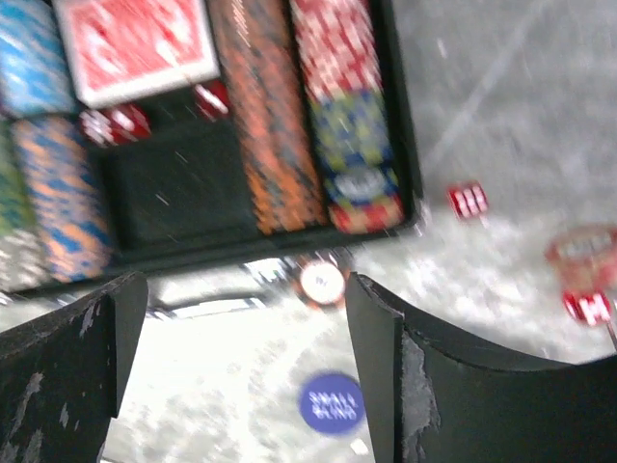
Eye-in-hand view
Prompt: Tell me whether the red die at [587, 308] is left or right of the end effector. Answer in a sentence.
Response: To bring the tool in line with the red die at [587, 308], nudge it right.

